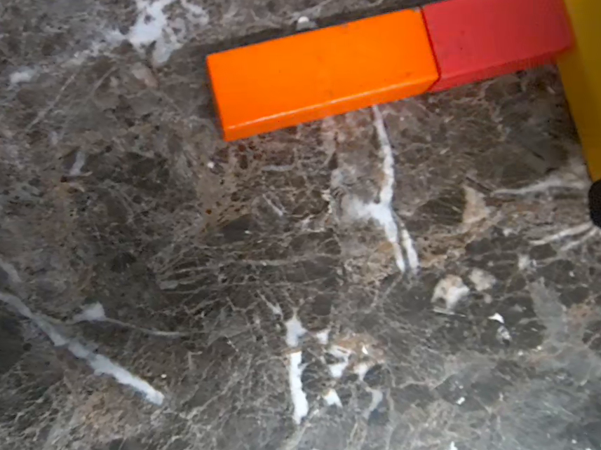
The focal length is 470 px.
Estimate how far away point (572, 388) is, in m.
0.197
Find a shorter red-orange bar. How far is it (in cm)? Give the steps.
Pixel: (304, 77)
Edge pixels: (215, 99), (430, 45)
Size in pixels = sqrt((430 - 215)^2 + (99 - 45)^2) = 222 px
Physical size ≈ 8.9 cm
Distance from the camera = focal length * physical size / size in pixels = 470 * 8.9 / 222 = 18.8 cm
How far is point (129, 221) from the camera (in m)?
0.188
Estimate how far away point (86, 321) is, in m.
0.184
